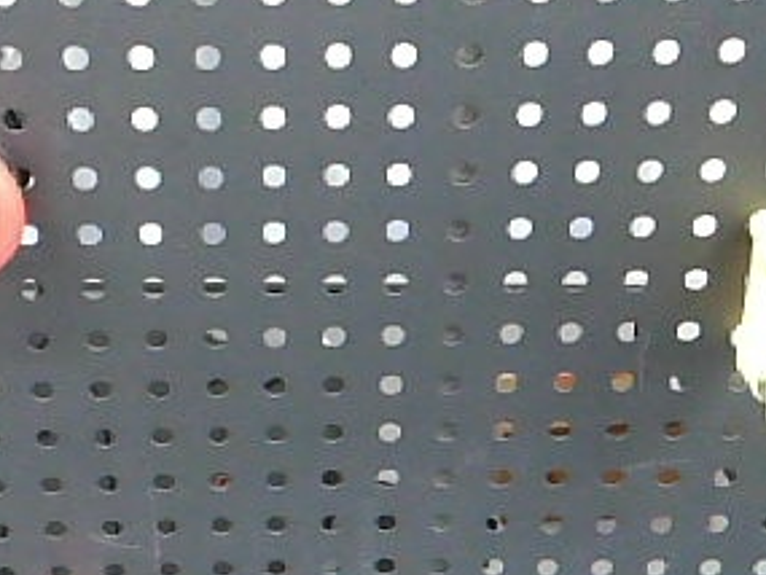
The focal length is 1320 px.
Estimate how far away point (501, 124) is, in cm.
32.6
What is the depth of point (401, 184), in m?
0.335
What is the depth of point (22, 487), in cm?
37.1
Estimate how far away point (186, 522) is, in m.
0.380
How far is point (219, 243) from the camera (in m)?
0.342
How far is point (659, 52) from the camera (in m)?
0.320
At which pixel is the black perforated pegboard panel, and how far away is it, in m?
(79, 261), 0.342 m
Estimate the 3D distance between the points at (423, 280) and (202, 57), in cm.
8.3
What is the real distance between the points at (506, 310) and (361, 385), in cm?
4.5
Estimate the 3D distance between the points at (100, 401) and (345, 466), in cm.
7.1
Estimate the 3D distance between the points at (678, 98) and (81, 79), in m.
0.146
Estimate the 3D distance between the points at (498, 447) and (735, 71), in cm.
12.0
